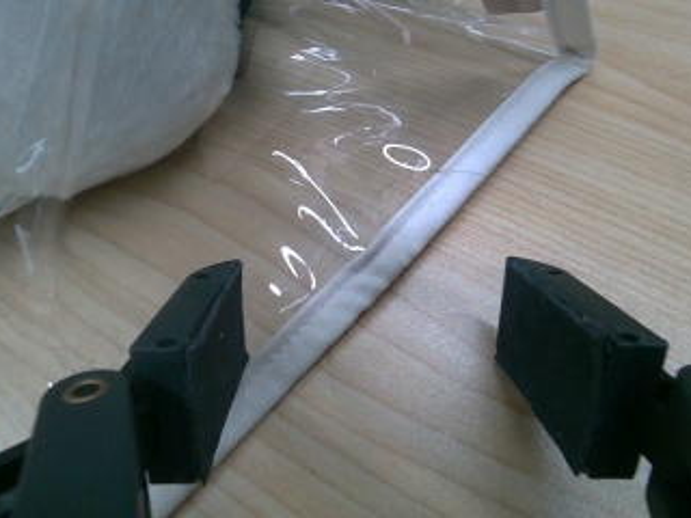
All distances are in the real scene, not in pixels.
Q1. Measure how far the point at (x=253, y=167) and the point at (x=463, y=33) are from each other. Round it.
A1. ~10 centimeters

Q2. How far from the camera would you say the point at (x=106, y=126) is? Round it.
A2. ~13 centimeters

Q3. How far off is the point at (x=521, y=352) from whoever took this picture? Round it.
A3. ~9 centimeters

Q4. Distance of the point at (x=521, y=352) relative to the point at (x=605, y=428)? Round it.
A4. ~2 centimeters

Q5. Who's farther from the camera here, the point at (x=463, y=33) or the point at (x=85, y=298)?
A5. the point at (x=463, y=33)

Q6. What's the depth of the point at (x=253, y=167) in this frame? Round it.
A6. ~16 centimeters

Q7. Let me know the depth of the point at (x=214, y=396). Round it.
A7. ~8 centimeters

